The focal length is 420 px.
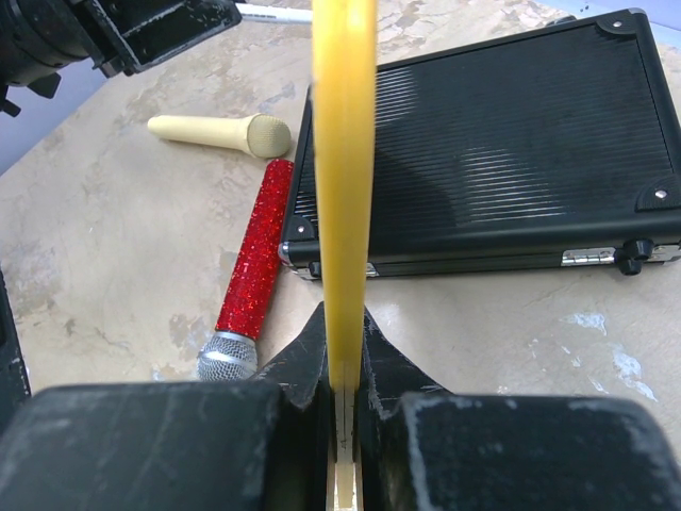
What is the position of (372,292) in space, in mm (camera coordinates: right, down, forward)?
(21, 26, 367)

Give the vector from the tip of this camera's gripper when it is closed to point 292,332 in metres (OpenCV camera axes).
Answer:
(-0.050, 0.046, 0.231)

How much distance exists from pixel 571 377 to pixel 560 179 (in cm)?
13.7

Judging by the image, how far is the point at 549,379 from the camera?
29.0 cm

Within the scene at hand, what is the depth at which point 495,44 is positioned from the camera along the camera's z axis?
361 mm

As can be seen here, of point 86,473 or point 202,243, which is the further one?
point 202,243

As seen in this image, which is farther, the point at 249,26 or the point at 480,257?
the point at 249,26

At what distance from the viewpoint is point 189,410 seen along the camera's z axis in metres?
0.03

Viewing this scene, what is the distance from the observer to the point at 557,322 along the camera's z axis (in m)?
0.30

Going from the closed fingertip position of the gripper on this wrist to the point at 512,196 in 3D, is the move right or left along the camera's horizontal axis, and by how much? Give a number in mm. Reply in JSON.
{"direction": "right", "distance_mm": 117}

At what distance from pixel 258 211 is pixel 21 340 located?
0.36 metres

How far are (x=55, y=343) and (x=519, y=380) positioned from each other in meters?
0.50

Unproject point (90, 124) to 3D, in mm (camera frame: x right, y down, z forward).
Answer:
(-415, -222, 665)

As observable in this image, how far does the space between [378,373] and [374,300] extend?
0.28 metres

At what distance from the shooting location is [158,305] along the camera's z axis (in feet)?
1.48

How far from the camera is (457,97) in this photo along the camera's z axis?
35.0 cm

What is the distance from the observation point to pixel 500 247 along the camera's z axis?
11.34 inches

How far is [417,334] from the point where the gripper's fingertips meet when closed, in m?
0.20

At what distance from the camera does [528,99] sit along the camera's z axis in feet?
1.06

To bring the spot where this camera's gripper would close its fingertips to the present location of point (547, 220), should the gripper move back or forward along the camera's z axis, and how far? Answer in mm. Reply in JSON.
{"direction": "forward", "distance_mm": 128}

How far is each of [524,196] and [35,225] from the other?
0.65 meters

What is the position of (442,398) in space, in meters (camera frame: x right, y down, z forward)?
(0.007, 0.011, 0.034)

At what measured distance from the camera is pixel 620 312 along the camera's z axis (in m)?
0.29

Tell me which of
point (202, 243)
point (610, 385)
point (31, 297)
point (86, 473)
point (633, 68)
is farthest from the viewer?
point (31, 297)

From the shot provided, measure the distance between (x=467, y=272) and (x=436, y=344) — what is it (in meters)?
0.06

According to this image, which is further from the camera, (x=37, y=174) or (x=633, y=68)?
(x=37, y=174)

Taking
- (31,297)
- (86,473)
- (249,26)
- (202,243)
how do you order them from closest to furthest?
(86,473) → (202,243) → (31,297) → (249,26)
